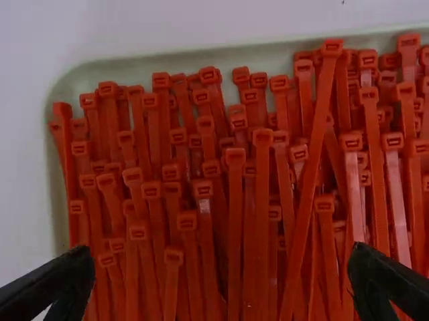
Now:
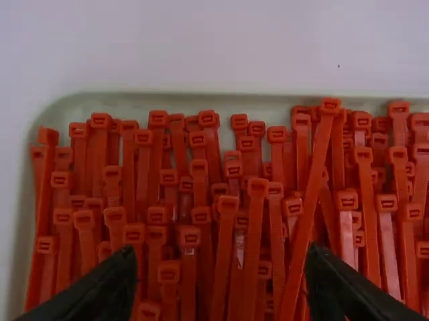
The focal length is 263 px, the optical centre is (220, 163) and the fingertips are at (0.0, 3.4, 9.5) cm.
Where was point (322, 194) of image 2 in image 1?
[327, 139]
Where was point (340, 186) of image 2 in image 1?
[346, 129]
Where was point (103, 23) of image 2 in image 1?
out of view
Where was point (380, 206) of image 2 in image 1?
[386, 144]
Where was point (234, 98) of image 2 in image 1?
[233, 51]
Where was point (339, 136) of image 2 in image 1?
[343, 78]
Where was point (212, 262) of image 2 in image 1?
[225, 210]
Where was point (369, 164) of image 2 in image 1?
[375, 103]
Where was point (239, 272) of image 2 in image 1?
[251, 217]
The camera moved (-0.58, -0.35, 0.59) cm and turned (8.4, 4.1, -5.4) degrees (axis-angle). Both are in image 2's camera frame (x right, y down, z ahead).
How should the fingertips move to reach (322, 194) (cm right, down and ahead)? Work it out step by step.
In image 1: (327, 139)
Lens distortion: small
Corrected for the turn = (327, 139) rotated by (-8.4, -4.1, 5.4) degrees = (306, 187)
Disparity in x = 306 − 322 = -16 px
Pixels from centre = 306 − 220 = 86 px
Depth = (focal length × move right − pixels from centre × move ahead) / disparity = (263 × (-0.58) − 86 × 0.59) / (-16) = (-152.54 − 50.74) / (-16) = -203.28 / (-16) = 12.7 cm
Right of the camera = (x − centre x) × depth / focal length = (322 − 220) × 12.7 / 263 = 4.9 cm
Down from the camera = (y − centre y) × depth / focal length = (194 − 163) × 12.7 / 263 = 1.5 cm
From the fingertips = (right, down, depth) − fingertips = (4.9, 1.5, 12.7) − (0.0, 3.4, 9.5) = (4.9, -1.9, 3.2) cm
Between the fingers? no
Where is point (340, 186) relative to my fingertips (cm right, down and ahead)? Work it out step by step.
In image 1: (346, 129)
Lens distortion: small
Corrected for the turn = (346, 129) rotated by (-8.4, -4.1, 5.4) degrees = (324, 179)
Disparity in x = 324 − 340 = -16 px
Pixels from centre = 324 − 220 = 104 px
Depth = (focal length × move right − pixels from centre × move ahead) / disparity = (263 × (-0.58) − 104 × 0.59) / (-16) = (-152.54 − 61.36) / (-16) = -213.9 / (-16) = 13.4 cm
Right of the camera = (x − centre x) × depth / focal length = (340 − 220) × 13.4 / 263 = 6.1 cm
Down from the camera = (y − centre y) × depth / focal length = (186 − 163) × 13.4 / 263 = 1.2 cm
From the fingertips = (right, down, depth) − fingertips = (6.1, 1.2, 13.4) − (0.0, 3.4, 9.5) = (6.1, -2.2, 3.9) cm
Between the fingers? no
